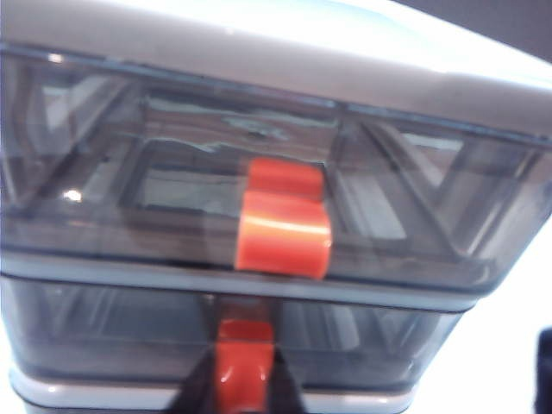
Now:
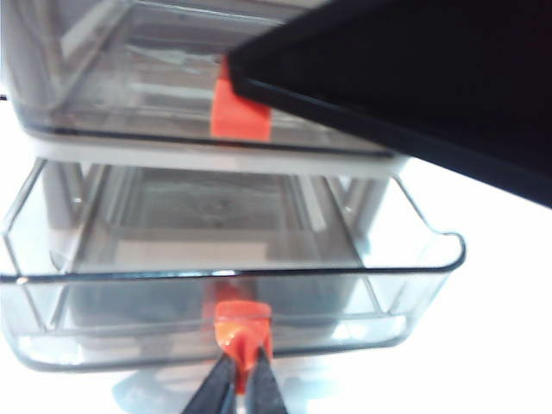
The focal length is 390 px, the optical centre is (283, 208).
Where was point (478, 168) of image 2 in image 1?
moved
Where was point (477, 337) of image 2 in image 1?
out of view
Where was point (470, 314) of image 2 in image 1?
out of view
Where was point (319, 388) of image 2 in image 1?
out of view
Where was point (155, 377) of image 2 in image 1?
out of view
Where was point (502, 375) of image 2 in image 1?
out of view
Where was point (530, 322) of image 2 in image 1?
out of view
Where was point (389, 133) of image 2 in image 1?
moved
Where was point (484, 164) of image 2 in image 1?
moved
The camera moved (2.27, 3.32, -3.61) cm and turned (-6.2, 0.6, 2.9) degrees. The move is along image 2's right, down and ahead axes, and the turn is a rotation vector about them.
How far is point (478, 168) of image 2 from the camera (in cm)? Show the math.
Match in image 1: it moved, so can't triangulate
Depth by eye ~ 6.9 cm
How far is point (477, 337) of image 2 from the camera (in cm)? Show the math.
Match in image 1: out of view, so can't triangulate
Depth by eye ~ 21.3 cm
